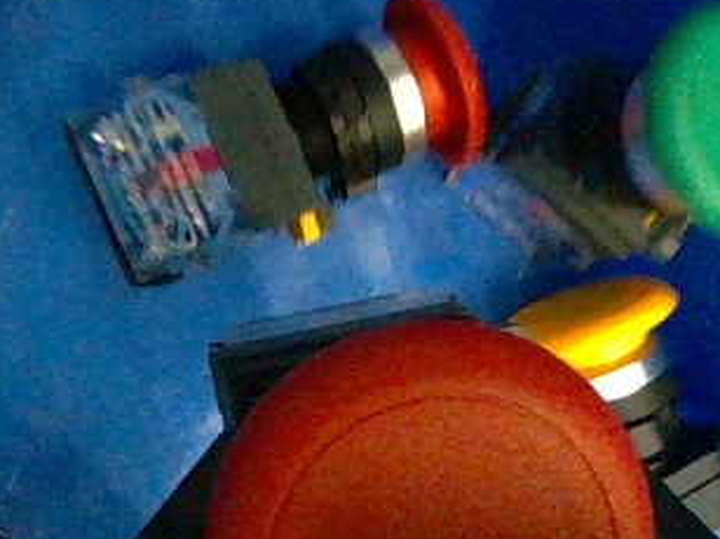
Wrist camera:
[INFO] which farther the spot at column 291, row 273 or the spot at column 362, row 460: spot at column 291, row 273
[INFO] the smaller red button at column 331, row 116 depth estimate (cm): 17.6
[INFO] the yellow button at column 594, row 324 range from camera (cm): 18.8
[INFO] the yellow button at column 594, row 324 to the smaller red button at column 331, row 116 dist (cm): 6.6
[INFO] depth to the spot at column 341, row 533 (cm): 7.7
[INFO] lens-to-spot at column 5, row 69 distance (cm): 18.9
